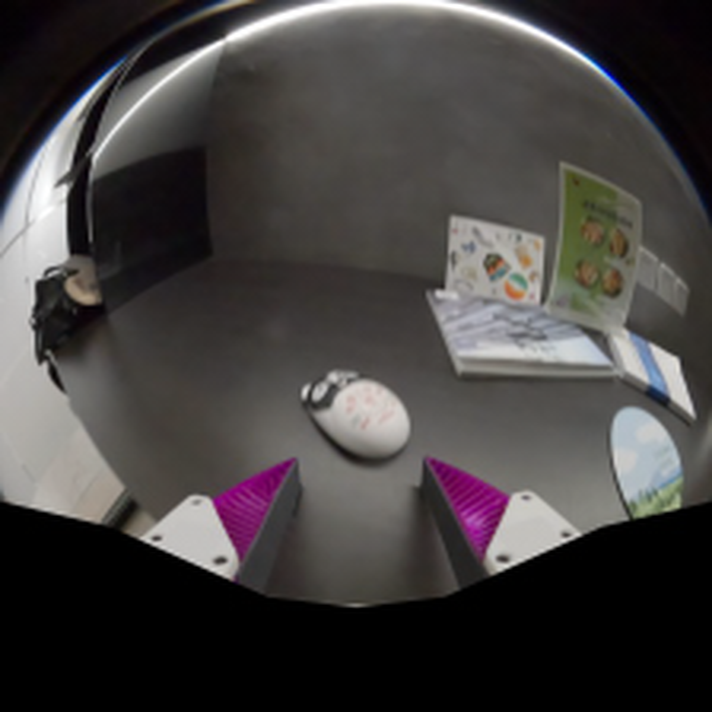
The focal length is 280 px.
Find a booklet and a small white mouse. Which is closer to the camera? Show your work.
Booklet: at (576, 281), depth ≈ 38.9 cm
Small white mouse: at (360, 417), depth ≈ 20.8 cm
Depths: 20.8 < 38.9
Closer: small white mouse
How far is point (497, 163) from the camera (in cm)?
39.5
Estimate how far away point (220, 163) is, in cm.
58.7
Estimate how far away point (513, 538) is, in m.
0.066
